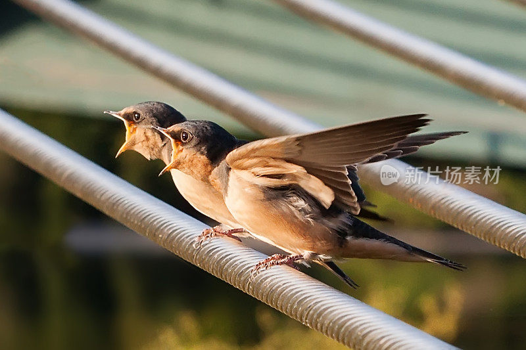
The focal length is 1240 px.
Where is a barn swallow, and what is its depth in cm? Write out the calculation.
Position in the image: (298, 188)
Opposite edges: (156, 127), (461, 266)
Apparent span = √((461 − 156)² + (266 − 127)²) = 335 px
True span ≈ 14.5 cm
Distance = focal length × true span / apparent span = 1240 × 14.5 / 335 = 53.7 cm
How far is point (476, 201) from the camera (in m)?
0.633
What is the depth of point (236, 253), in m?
0.558
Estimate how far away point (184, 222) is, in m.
0.580
